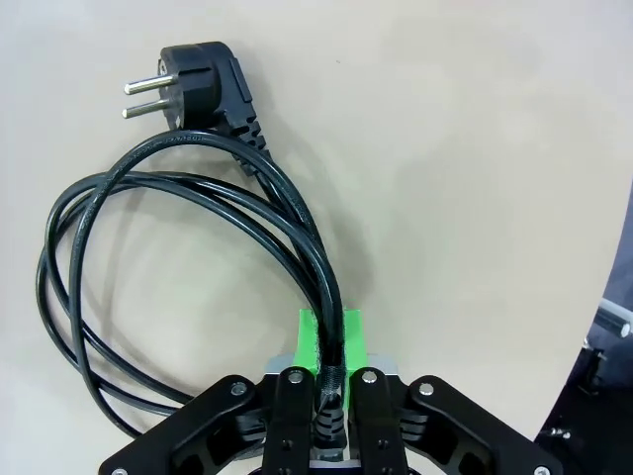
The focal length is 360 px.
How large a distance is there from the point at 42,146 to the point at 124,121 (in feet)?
0.180

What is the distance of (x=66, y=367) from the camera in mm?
166

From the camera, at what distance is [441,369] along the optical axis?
171 mm

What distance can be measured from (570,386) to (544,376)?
1.377 m

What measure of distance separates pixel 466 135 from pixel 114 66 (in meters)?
0.171

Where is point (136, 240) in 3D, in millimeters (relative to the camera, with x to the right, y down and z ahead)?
(-85, -1, 154)

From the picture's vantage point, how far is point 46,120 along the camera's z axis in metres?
0.142

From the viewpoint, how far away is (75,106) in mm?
141

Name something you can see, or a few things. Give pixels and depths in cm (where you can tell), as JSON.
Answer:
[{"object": "thicker power cable", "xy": [261, 234]}, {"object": "round power plug", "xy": [199, 80], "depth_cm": 12.0}]

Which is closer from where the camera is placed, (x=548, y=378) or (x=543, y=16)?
(x=543, y=16)

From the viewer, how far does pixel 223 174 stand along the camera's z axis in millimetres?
151

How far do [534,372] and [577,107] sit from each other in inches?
6.03

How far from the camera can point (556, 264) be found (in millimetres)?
164

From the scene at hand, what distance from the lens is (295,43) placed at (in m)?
0.142

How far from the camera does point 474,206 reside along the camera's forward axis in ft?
0.515

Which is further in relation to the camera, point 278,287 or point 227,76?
point 278,287

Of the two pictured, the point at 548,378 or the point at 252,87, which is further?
the point at 548,378

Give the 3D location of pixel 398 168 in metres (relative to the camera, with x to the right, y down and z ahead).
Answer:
(0.035, -0.033, 0.153)
